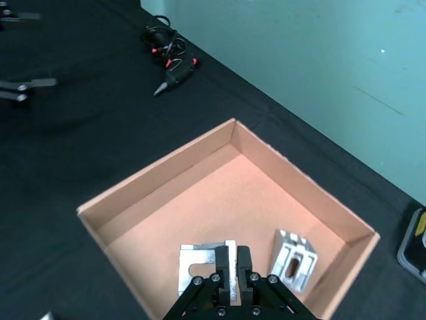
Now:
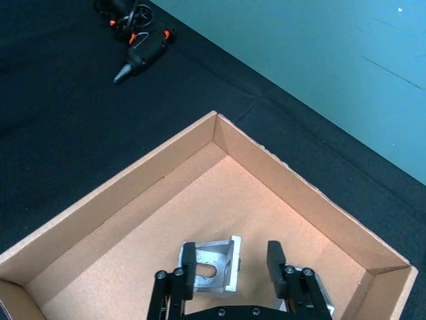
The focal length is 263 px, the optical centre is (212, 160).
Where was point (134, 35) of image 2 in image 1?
[170, 60]
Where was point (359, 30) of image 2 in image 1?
[351, 65]
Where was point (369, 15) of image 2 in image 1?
[358, 53]
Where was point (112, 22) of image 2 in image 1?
[154, 50]
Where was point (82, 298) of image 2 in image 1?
[135, 243]
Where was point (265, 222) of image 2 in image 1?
[269, 203]
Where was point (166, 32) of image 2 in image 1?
[194, 59]
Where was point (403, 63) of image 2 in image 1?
[388, 94]
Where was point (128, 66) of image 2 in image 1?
[165, 83]
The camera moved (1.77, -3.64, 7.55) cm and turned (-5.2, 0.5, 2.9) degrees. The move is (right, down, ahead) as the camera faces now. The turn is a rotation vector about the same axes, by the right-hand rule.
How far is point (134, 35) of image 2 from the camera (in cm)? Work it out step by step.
Same point in image 1: (170, 60)
Lens distortion: small
Without the rotation = (170, 60) rotated by (5.2, -0.5, -2.9) degrees = (160, 34)
Shift in x = 160 - 134 = 26 px
Pixels from centre = 160 - 212 = -52 px
Depth = (focal length · move right - pixels from centre · move ahead) / shift = (263 · 1.77 - (-52) · 7.55) / 26 = (465.51 - (-392.6)) / 26 = 858.11 / 26 = 33.0 cm
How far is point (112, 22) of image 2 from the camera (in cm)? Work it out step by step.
Same point in image 1: (154, 50)
Lens distortion: small
Without the rotation = (154, 50) rotated by (5.2, -0.5, -2.9) degrees = (143, 24)
Shift in x = 143 - 112 = 31 px
Pixels from centre = 143 - 212 = -69 px
Depth = (focal length · move right - pixels from centre · move ahead) / shift = (263 · 1.77 - (-69) · 7.55) / 31 = (465.51 - (-520.95)) / 31 = 986.46 / 31 = 31.8 cm
